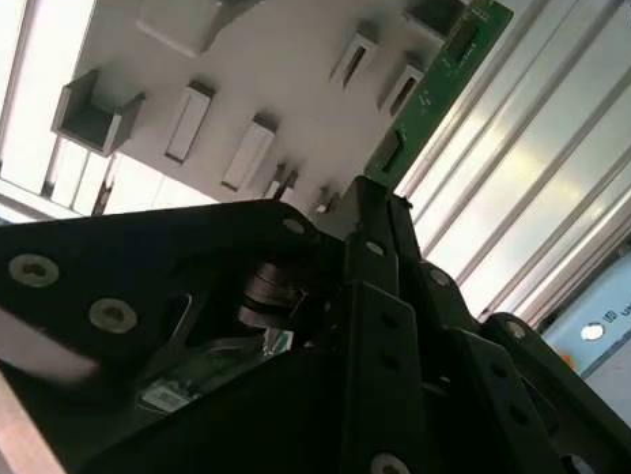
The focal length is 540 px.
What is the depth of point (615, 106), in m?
0.360
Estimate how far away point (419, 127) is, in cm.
17.4
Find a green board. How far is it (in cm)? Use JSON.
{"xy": [444, 71], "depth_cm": 17.4}
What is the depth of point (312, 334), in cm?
11.5
